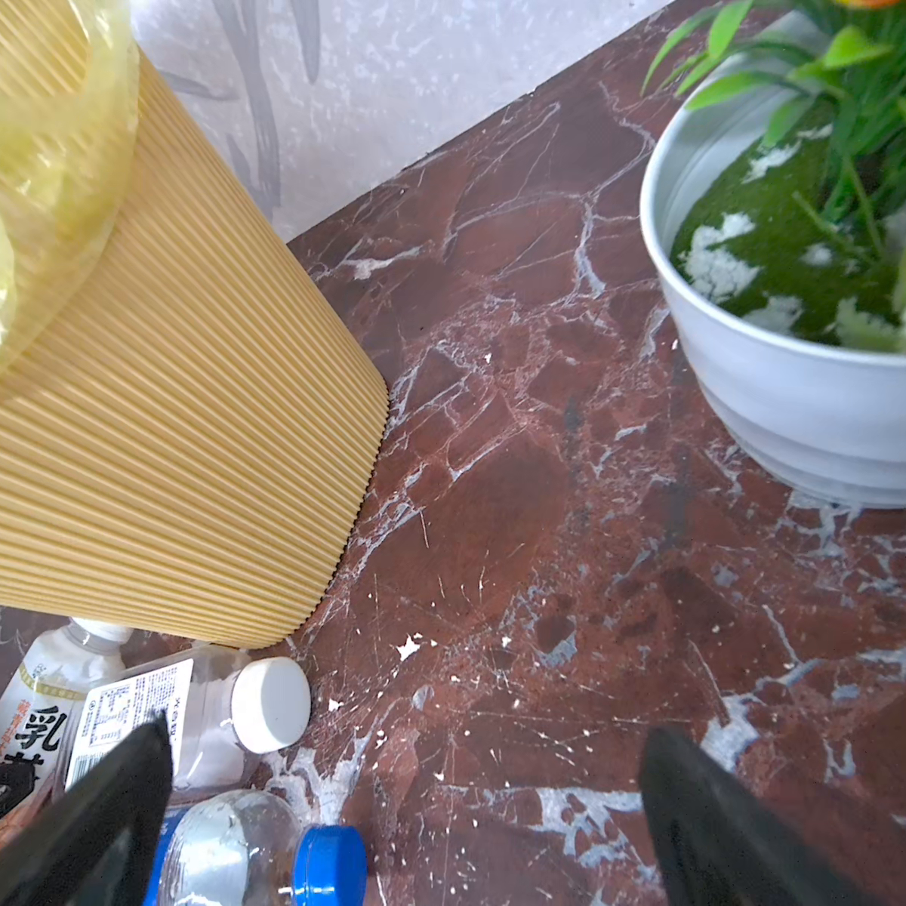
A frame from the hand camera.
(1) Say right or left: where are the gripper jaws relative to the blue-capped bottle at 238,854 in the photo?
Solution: right
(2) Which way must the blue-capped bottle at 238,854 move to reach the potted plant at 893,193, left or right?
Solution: right
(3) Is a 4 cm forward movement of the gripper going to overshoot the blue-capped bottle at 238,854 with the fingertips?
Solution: no
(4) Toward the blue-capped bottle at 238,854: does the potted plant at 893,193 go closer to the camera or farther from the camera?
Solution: farther
